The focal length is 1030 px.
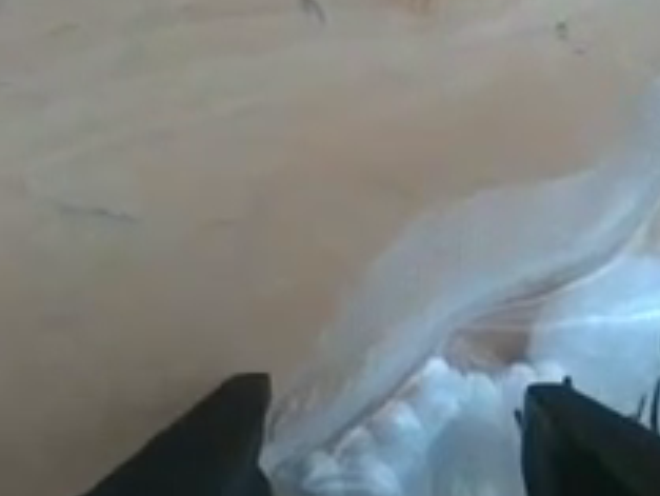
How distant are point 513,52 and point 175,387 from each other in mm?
67

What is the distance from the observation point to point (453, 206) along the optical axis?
0.13m

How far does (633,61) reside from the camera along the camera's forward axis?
157 mm

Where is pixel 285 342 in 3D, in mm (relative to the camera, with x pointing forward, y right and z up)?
(109, -5, -10)

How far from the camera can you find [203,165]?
0.10 meters

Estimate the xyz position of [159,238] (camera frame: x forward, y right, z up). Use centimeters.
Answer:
(9.9, -1.7, 0.1)

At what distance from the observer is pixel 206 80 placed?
0.335ft

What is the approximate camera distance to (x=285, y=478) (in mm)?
107

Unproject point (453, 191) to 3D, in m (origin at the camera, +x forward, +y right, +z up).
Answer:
(0.127, 0.015, 0.007)

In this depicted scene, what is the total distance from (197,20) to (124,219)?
0.02 m

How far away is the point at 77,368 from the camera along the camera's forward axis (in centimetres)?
9.3

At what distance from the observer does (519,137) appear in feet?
0.45

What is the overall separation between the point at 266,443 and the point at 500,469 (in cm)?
3.4

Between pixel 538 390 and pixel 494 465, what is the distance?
2.3 centimetres

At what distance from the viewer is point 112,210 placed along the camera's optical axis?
0.10 meters

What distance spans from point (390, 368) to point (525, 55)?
0.05 metres

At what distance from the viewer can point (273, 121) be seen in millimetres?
108
